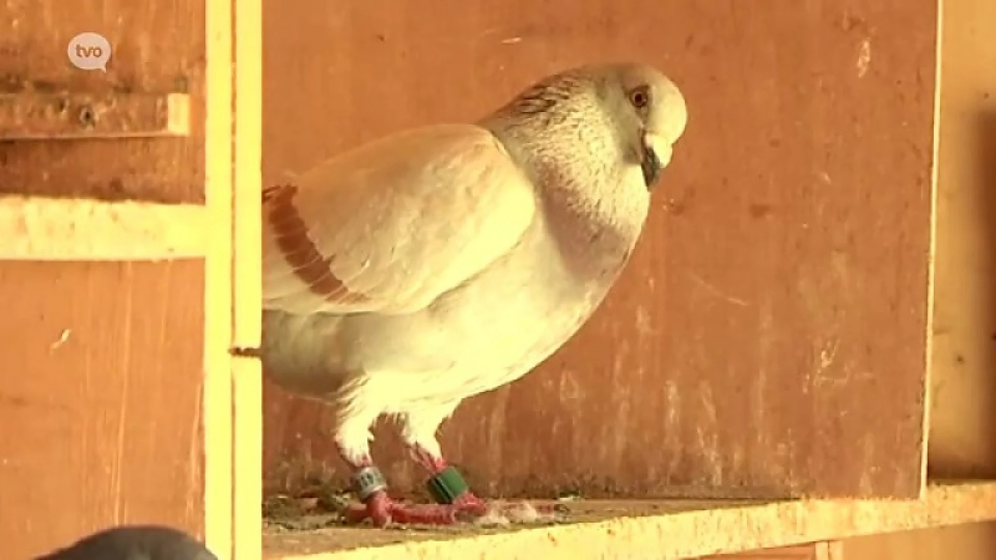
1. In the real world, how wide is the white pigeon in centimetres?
12.9 cm
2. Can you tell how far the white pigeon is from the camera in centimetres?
116.8 cm
